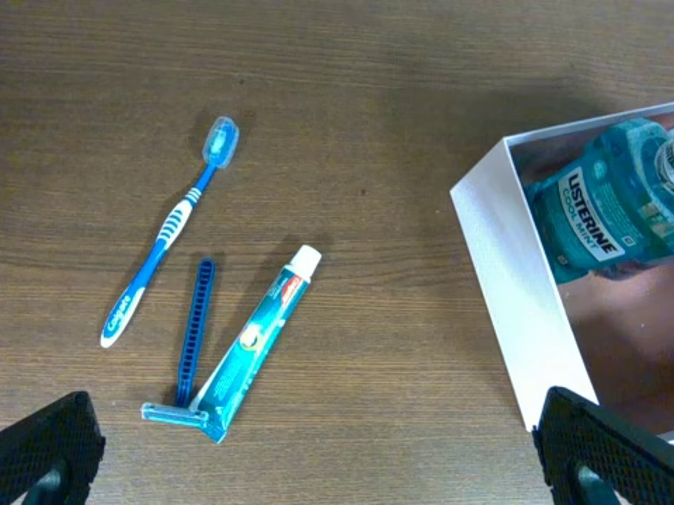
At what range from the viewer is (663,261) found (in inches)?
10.33

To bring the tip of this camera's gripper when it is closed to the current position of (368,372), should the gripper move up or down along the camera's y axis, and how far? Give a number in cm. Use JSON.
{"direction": "down", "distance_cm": 5.3}

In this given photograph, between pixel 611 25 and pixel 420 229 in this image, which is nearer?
pixel 420 229

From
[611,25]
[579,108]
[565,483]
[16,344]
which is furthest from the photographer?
[611,25]

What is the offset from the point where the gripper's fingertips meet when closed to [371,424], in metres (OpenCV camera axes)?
(0.028, 0.087, 0.227)

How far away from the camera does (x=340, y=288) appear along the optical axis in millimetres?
342

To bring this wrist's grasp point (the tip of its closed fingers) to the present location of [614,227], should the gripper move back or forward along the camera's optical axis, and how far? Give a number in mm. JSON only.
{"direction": "forward", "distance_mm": 157}

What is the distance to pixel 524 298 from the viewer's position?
0.957 ft

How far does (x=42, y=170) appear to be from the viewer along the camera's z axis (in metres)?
0.339

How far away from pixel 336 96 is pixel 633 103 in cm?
26.6

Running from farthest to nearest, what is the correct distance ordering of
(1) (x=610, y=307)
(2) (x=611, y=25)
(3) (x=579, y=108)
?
1. (2) (x=611, y=25)
2. (3) (x=579, y=108)
3. (1) (x=610, y=307)

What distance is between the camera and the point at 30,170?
1.108 feet

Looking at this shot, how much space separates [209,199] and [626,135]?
0.271 meters

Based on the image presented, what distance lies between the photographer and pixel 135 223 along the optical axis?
337 mm

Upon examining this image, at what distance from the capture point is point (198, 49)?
0.377m

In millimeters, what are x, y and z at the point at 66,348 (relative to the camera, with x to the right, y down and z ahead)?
(-189, 67, 311)

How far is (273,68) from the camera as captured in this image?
0.380m

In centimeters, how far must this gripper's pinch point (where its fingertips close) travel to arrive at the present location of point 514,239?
22.6

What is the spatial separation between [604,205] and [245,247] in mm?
234

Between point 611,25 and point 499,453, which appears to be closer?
point 499,453

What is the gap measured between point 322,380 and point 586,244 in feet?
0.631

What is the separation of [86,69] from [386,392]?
34.8cm

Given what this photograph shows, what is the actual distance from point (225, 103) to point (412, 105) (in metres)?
0.155

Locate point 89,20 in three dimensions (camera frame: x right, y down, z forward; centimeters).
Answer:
(-20.8, -19.5, 37.3)

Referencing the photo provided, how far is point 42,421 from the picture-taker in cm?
7.6

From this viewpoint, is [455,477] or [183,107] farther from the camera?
[183,107]

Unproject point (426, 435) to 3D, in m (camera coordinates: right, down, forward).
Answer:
(0.063, 0.130, 0.324)
